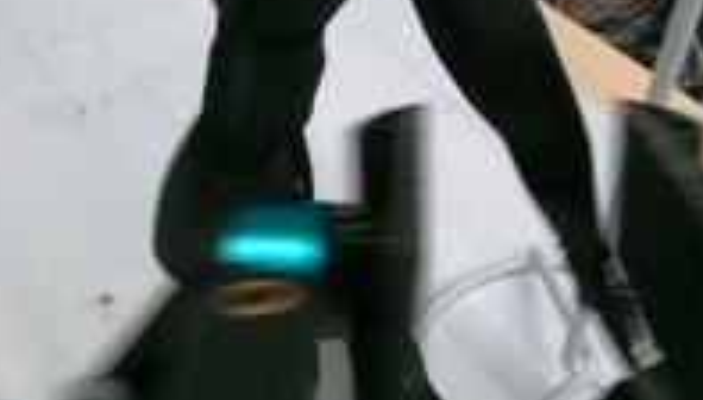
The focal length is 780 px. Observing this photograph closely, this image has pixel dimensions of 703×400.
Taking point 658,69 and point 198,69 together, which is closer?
point 658,69

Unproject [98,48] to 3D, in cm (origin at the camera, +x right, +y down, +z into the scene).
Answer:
(-13.2, -8.1, 42.1)

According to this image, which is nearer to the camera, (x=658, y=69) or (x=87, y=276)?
(x=658, y=69)

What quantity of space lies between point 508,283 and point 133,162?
177 mm

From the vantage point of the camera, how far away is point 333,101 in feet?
1.279

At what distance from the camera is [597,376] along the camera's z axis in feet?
0.922

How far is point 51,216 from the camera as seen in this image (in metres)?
0.342

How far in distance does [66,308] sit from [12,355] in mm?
24

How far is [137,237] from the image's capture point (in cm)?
33.3

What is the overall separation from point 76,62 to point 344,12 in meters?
0.145

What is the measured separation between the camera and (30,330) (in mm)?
304

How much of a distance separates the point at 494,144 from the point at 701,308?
0.969 feet

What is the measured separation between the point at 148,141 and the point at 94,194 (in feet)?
0.124

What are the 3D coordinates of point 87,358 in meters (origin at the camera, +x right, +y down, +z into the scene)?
(-0.094, 0.056, 0.295)

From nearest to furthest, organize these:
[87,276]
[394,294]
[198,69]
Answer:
1. [394,294]
2. [87,276]
3. [198,69]

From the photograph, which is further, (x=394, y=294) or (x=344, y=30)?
(x=344, y=30)

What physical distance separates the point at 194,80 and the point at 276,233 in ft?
1.085

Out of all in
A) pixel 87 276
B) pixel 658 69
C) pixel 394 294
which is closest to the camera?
pixel 394 294

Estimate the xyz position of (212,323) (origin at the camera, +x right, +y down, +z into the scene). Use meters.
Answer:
(-0.012, 0.010, 0.069)

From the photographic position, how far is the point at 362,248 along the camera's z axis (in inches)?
3.32

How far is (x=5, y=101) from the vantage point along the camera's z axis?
391 mm

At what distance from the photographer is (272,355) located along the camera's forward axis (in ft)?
0.214

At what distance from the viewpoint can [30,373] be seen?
11.51 inches
